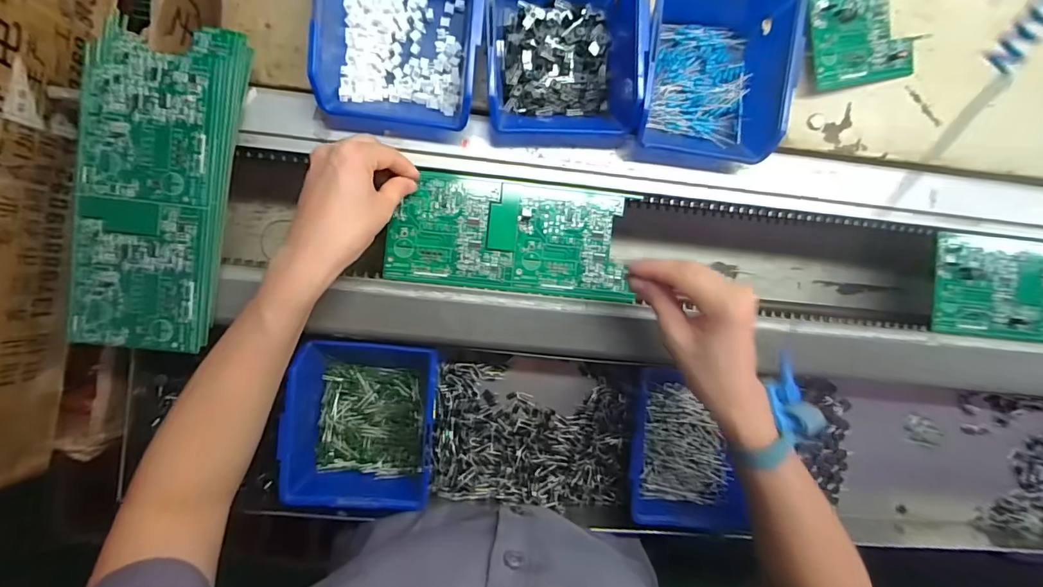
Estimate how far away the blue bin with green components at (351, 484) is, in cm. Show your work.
Edges: (357, 342), (357, 510)
Physical size ~ 14.9 cm
Apparent size = 510 - 342 = 168 px
Focal length ~ 470 px
Distance = focal length * physical size / apparent size = 470 * 14.9 / 168 = 41.7 cm
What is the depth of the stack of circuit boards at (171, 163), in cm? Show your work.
Edges: (201, 27), (162, 351)
Physical size ~ 24.7 cm
Apparent size = sqrt((201 - 162)**2 + (351 - 27)**2) = 326 px
Distance = focal length * physical size / apparent size = 470 * 24.7 / 326 = 35.6 cm
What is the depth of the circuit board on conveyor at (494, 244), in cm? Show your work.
Edges: (385, 243), (624, 267)
Physical size ~ 20.9 cm
Apparent size = sqrt((624 - 385)**2 + (267 - 243)**2) = 240 px
Distance = focal length * physical size / apparent size = 470 * 20.9 / 240 = 40.9 cm
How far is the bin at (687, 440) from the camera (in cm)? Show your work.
Edges: (674, 369), (674, 528)
Physical size ~ 14.6 cm
Apparent size = 528 - 369 = 159 px
Distance = focal length * physical size / apparent size = 470 * 14.6 / 159 = 43.2 cm
